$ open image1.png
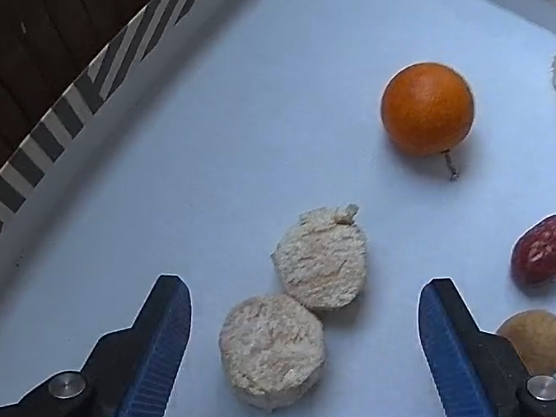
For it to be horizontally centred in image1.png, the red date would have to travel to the left.
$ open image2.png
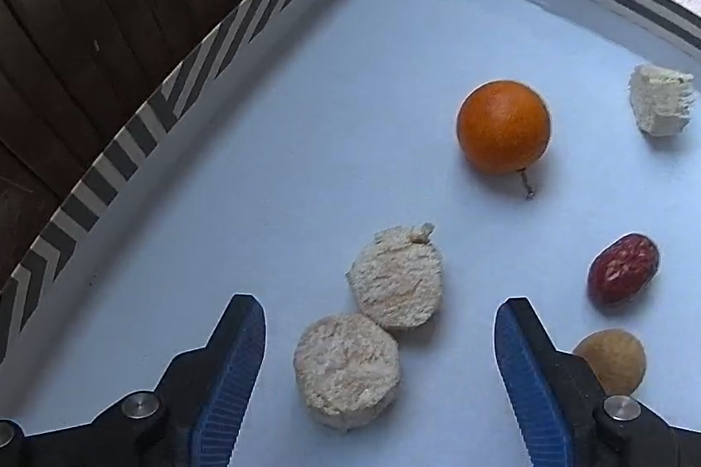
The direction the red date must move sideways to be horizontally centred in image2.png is left.
